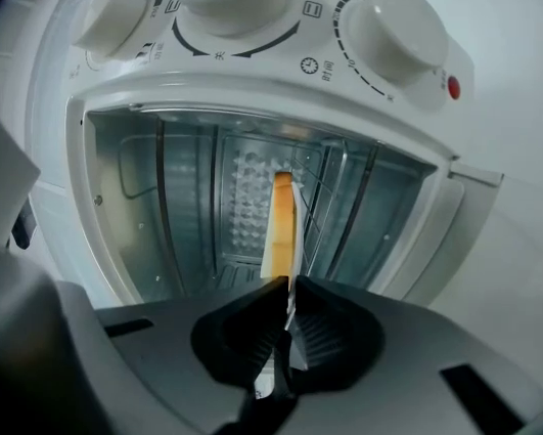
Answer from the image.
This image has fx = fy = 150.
> depth of the spot at (291, 163)
In cm, please. No need to be exact. Answer in JSON.
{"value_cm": 28}
> what is distance of the spot at (204, 97) to the camera
In cm, please. No need to be exact. Answer in JSON.
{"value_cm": 5}
> Of the two, the spot at (254, 236) and the spot at (260, 157), which one is farther back? Answer in JSON.
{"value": "spot at (254, 236)"}
